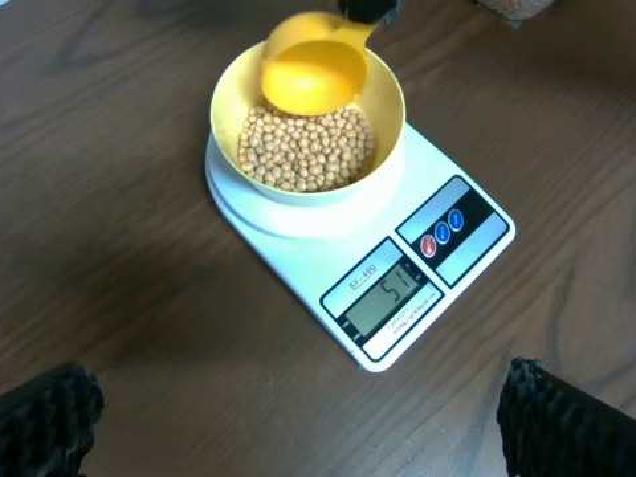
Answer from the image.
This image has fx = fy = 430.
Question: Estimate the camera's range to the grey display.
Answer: about 28.7 cm

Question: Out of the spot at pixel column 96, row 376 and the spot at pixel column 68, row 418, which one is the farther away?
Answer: the spot at pixel column 96, row 376

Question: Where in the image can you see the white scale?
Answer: column 478, row 252

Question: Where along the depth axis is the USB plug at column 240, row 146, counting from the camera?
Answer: I can't see the USB plug here.

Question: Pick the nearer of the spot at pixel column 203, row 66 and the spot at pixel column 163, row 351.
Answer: the spot at pixel column 163, row 351

